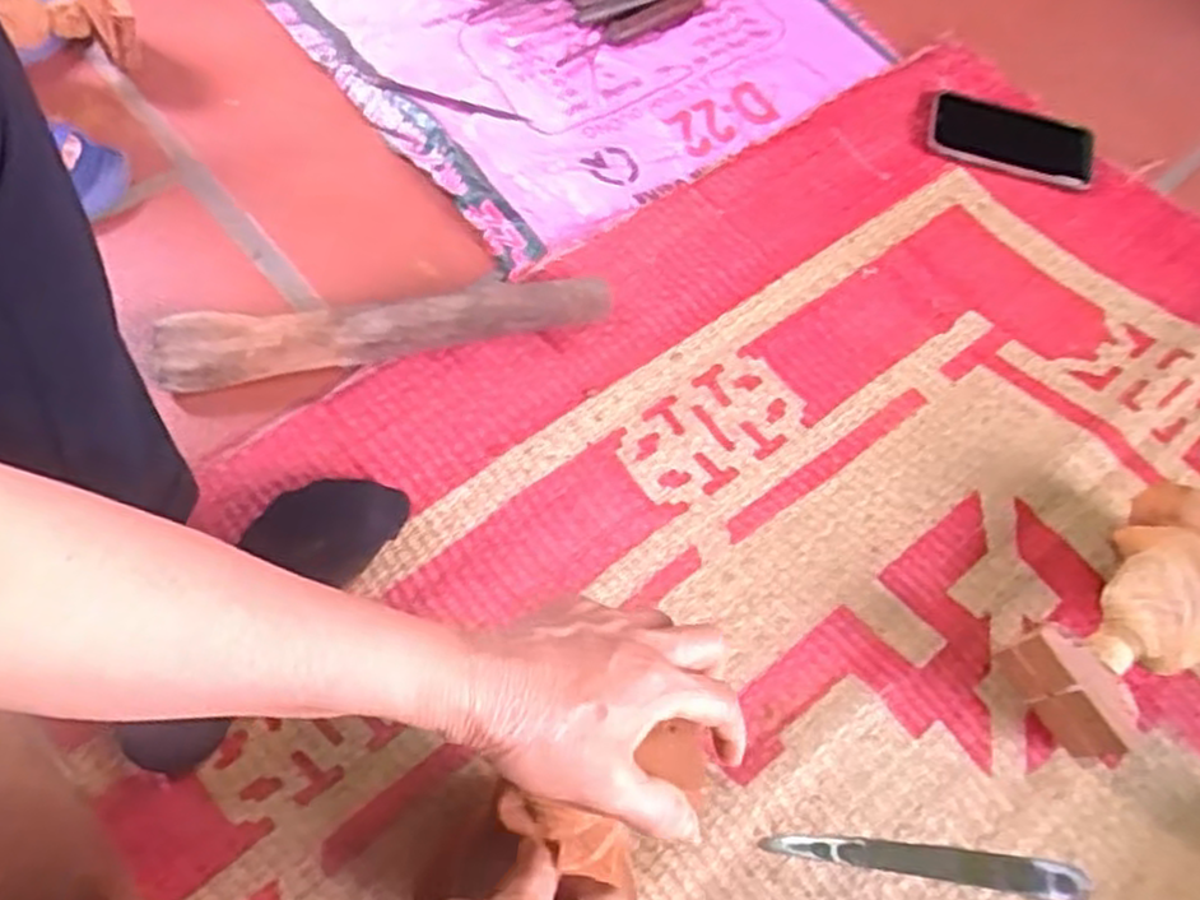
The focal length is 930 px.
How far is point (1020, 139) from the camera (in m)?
0.82
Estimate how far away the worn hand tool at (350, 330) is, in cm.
69.7
